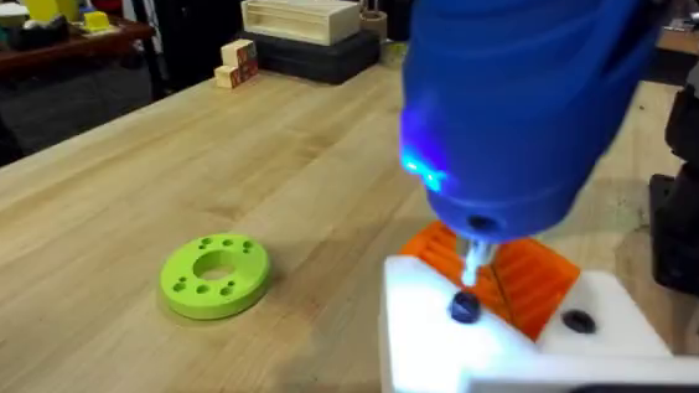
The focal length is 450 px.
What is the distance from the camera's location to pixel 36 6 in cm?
136.8

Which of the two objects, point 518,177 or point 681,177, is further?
point 681,177

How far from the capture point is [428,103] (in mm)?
104

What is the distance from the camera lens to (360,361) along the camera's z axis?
0.329m

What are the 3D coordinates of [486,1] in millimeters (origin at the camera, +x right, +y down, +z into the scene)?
(27, -38, 88)

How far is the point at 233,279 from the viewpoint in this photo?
0.371 m

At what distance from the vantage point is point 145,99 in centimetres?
282.6

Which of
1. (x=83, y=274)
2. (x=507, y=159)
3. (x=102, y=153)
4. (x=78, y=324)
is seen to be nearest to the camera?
(x=507, y=159)

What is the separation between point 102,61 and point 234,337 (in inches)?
138.96

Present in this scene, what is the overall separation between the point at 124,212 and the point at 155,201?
0.032 m

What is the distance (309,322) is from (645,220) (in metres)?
0.374

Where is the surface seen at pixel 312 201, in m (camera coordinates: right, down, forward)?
(-0.040, 0.005, 0.497)

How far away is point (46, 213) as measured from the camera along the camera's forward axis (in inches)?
18.78

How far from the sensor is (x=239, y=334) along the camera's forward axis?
349 mm

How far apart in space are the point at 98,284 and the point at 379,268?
24.2 cm

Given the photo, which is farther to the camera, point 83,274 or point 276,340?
point 83,274

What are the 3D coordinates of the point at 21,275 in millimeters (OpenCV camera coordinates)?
(-284, 69, 401)

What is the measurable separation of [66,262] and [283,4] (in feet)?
1.885

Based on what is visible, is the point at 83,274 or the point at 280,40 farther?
the point at 280,40

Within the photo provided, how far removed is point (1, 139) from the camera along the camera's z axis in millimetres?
1344

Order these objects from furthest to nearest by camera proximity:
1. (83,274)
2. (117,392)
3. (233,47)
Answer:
(233,47)
(83,274)
(117,392)

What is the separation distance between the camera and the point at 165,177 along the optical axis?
53.6cm

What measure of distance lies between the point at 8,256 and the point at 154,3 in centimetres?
217.6
